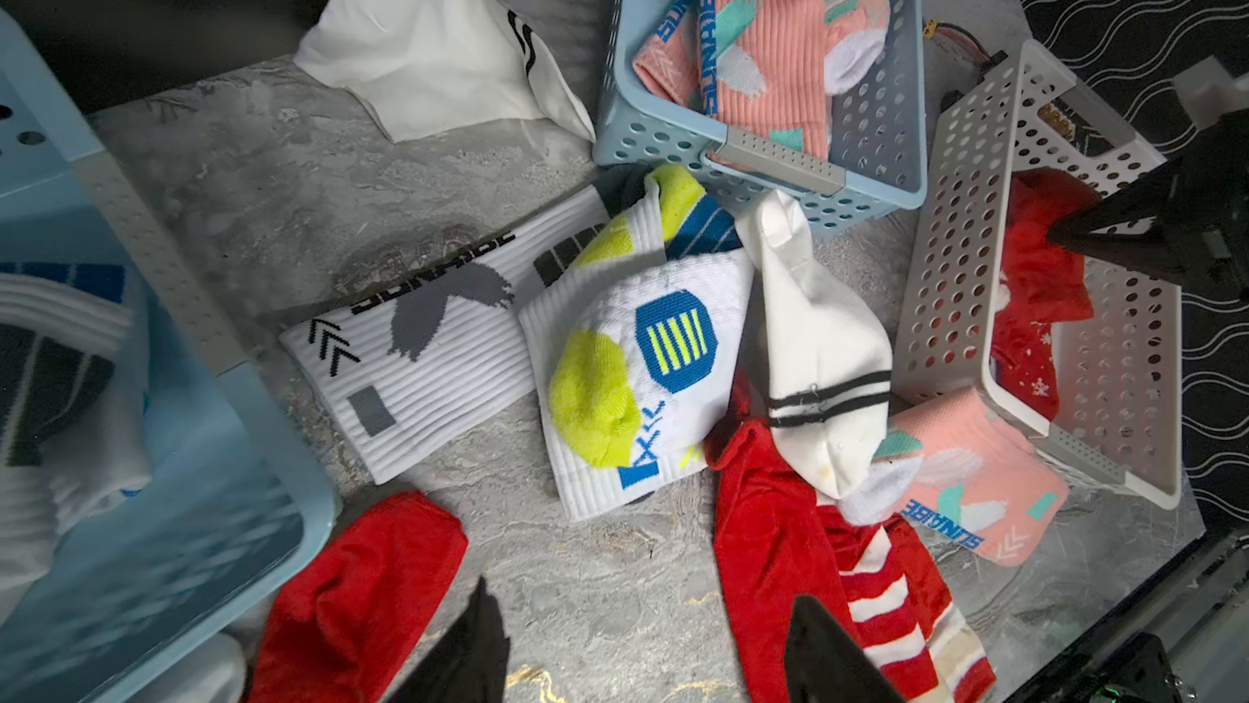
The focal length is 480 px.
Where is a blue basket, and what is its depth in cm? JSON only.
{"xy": [160, 568], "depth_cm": 20.5}
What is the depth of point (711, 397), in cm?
26.6
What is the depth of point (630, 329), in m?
0.236
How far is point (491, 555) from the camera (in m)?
0.257
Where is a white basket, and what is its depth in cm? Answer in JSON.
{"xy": [1094, 424], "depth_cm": 41.0}
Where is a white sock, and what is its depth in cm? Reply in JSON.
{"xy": [439, 57], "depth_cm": 28.4}
